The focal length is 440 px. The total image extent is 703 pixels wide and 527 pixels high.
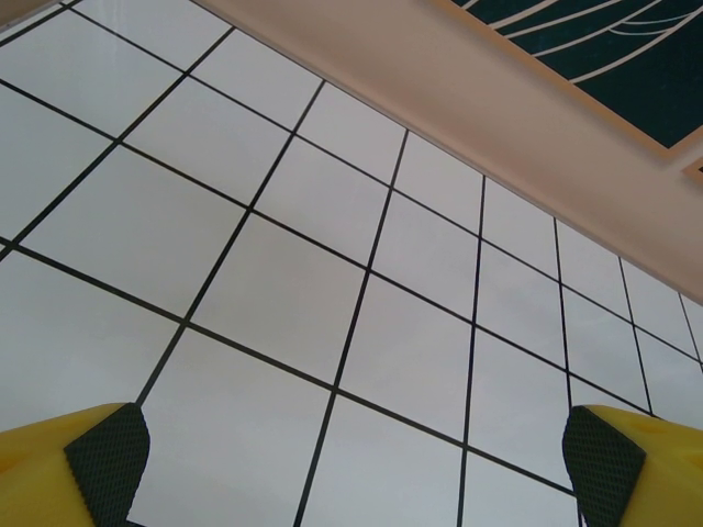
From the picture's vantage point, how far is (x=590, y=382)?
1.245 ft

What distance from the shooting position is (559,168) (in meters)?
0.49

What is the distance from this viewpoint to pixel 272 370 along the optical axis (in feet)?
0.86

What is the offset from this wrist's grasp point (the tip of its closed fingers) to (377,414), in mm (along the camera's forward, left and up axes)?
(183, -16, -60)

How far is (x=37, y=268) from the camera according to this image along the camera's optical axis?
0.23 m

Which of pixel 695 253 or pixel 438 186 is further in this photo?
pixel 695 253

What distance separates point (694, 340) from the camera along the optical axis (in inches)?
19.43

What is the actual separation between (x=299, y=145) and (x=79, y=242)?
0.19 metres

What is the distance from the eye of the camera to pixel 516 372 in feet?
1.14

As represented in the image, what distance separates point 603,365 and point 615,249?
185 millimetres

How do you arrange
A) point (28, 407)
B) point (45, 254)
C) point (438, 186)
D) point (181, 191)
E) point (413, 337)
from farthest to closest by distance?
point (438, 186) > point (413, 337) > point (181, 191) > point (45, 254) > point (28, 407)

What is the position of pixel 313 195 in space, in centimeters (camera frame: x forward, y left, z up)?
(35.0, 2.9, 5.6)

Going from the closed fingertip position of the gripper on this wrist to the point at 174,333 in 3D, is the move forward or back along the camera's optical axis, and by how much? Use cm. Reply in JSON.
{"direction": "forward", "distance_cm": 15.4}

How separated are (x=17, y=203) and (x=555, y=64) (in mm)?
450

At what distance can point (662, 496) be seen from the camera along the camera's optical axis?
66 mm

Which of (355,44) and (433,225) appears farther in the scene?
(355,44)

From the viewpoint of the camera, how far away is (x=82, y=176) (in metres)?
0.27

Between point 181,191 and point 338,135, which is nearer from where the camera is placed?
point 181,191

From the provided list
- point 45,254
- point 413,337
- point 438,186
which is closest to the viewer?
point 45,254

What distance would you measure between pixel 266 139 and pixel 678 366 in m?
0.47

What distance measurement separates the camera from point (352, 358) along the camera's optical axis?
0.950ft

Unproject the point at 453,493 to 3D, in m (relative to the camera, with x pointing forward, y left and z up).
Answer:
(0.270, -0.065, -0.143)

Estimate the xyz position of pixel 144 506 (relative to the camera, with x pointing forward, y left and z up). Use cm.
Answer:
(20.1, 9.6, -11.2)

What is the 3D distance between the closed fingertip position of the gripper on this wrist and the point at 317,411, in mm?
176

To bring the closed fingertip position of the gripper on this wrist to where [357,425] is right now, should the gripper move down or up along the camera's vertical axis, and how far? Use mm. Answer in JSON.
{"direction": "down", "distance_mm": 64}

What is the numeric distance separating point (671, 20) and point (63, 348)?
0.51 meters

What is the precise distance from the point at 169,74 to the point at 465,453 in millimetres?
366
